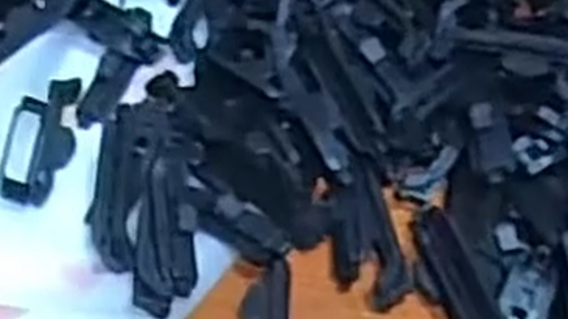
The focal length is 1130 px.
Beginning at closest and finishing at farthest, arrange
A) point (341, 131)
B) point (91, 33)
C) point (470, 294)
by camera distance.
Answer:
1. point (470, 294)
2. point (341, 131)
3. point (91, 33)

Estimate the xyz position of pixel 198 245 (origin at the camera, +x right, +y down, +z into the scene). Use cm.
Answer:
(-3.7, 3.7, 48.5)

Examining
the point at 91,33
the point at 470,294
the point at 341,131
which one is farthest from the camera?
the point at 91,33

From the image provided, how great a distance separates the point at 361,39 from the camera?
515 mm

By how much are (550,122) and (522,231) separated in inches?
1.86

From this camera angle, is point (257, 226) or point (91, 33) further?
point (91, 33)

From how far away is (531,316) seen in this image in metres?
0.46

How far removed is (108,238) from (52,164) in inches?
2.35

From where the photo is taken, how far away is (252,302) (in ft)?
1.54

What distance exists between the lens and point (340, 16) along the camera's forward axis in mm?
534

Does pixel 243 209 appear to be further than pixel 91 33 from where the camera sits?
No

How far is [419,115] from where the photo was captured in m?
0.49

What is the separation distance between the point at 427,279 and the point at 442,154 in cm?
5.8

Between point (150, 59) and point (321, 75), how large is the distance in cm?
10.2

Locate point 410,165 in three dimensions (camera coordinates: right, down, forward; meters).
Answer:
(0.056, 0.003, 0.509)

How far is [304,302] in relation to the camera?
0.48m

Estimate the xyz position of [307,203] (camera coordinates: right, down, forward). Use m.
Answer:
(0.010, 0.019, 0.489)

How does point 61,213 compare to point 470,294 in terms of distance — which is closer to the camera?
point 470,294

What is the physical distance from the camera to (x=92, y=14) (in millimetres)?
575

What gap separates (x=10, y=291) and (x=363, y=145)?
16.5cm

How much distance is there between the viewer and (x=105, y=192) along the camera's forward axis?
1.625 feet

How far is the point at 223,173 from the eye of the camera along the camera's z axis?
1.675ft

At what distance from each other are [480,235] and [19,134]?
0.22 meters
